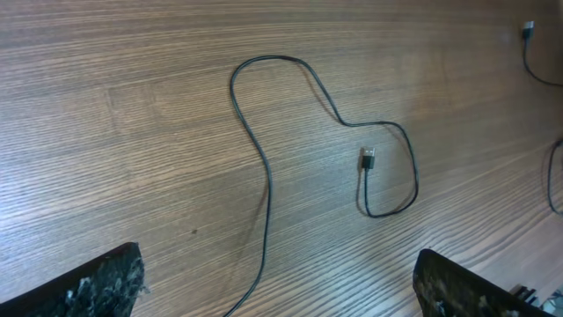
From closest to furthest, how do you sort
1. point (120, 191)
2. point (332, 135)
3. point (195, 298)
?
point (120, 191)
point (195, 298)
point (332, 135)

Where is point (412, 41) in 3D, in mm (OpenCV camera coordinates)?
(201, -181, 437)

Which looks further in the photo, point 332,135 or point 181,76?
point 332,135

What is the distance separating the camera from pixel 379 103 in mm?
399

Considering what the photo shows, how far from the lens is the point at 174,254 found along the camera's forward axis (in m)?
0.27

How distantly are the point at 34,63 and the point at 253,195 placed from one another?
0.23m

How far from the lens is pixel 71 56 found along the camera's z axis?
0.815 feet

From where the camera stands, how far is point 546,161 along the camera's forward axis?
58.8cm

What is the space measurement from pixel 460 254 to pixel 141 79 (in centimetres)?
50.9

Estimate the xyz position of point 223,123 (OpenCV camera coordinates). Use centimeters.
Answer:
(-6.1, -3.8, 30.2)

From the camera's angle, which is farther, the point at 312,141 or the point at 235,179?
the point at 312,141

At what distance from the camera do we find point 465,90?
0.49 m

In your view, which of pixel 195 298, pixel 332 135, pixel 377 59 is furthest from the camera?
pixel 377 59

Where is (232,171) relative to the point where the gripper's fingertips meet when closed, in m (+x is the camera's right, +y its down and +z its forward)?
(-0.051, -0.021, 0.207)

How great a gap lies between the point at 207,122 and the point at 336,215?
190 mm

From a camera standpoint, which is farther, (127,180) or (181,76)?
(181,76)

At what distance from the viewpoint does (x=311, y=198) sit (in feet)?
1.12

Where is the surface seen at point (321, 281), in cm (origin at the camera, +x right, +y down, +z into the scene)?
(4.7, 14.5, 33.8)

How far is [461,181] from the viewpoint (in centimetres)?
46.3

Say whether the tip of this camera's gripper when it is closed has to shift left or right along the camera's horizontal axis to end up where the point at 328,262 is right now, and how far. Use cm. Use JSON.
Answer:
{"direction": "right", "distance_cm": 5.7}

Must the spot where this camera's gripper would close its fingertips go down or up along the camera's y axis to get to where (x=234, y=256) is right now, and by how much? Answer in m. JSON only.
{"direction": "down", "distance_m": 0.067}

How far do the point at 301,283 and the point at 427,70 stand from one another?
37.0cm

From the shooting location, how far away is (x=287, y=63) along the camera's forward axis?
1.116 ft

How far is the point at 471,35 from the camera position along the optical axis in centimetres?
50.5

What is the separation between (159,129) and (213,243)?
125 mm

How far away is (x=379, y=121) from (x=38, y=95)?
0.37 metres

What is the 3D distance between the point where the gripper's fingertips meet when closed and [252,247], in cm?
22.0
